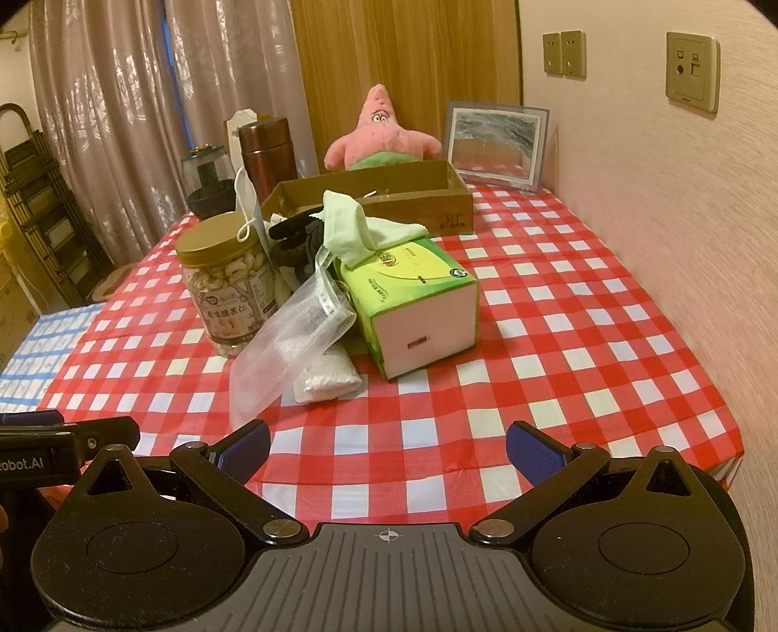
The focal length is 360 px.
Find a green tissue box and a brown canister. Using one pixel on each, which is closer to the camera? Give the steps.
Green tissue box: at (414, 299), depth ≈ 28.1 cm
Brown canister: at (266, 141), depth ≈ 62.8 cm
Compare the depths: 28.1 < 62.8
Answer: green tissue box
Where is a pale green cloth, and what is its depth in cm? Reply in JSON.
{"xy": [352, 236], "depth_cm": 31.5}
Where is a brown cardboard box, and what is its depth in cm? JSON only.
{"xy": [401, 201], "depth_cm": 48.8}
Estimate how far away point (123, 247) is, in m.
1.793
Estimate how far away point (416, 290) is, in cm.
28.5
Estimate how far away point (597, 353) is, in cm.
31.9
